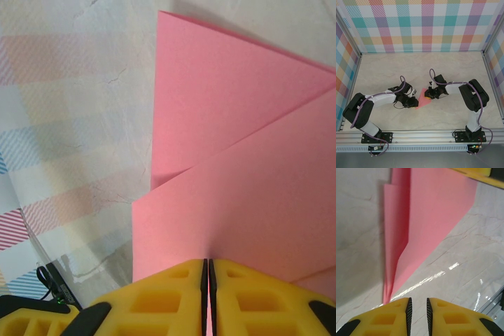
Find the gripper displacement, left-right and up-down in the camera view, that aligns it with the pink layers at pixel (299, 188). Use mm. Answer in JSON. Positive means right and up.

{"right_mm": 19, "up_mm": 42}

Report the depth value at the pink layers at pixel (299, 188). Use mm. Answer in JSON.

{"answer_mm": 60}

